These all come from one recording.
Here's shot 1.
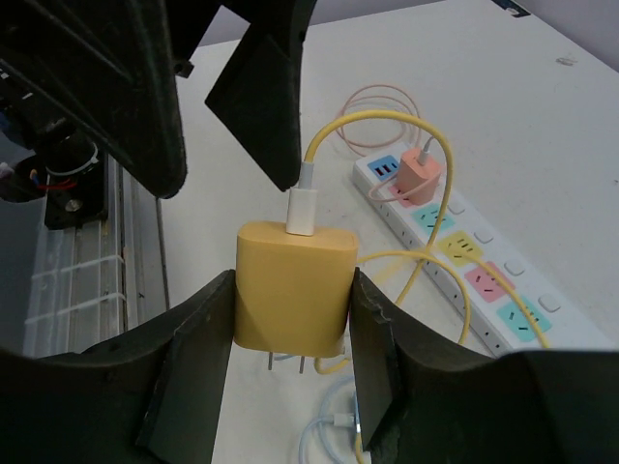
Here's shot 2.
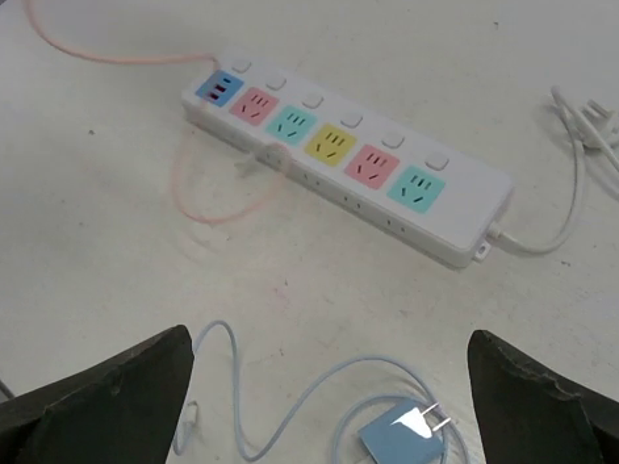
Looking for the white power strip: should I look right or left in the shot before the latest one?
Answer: right
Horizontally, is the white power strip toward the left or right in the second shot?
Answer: right
